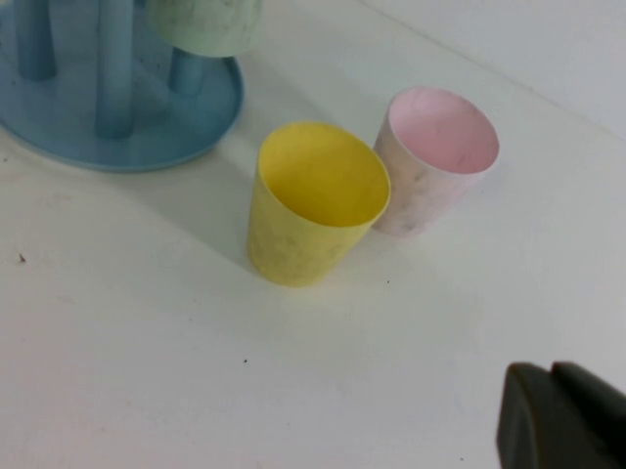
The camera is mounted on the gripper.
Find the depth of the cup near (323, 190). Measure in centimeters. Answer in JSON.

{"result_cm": 37.9}

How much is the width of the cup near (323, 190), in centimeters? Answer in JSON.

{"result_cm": 7.2}

